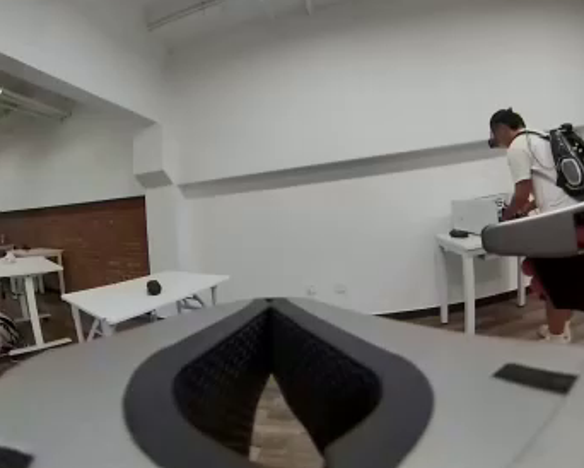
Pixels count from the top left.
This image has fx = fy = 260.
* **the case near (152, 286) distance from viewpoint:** 122 centimetres
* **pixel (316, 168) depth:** 224 centimetres
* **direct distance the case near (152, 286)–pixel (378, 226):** 178 centimetres
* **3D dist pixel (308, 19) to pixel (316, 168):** 146 centimetres
